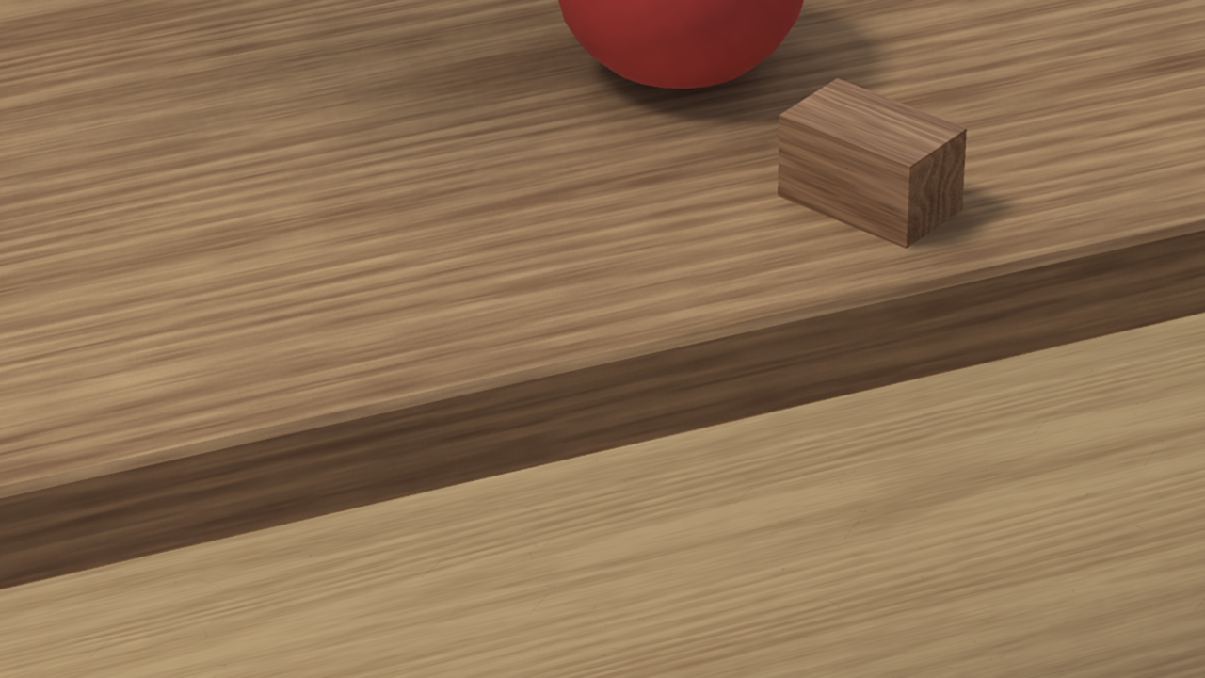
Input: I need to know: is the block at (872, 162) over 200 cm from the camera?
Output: Nope
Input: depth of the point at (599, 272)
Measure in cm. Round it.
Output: About 106 cm
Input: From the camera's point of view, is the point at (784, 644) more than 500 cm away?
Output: Nope
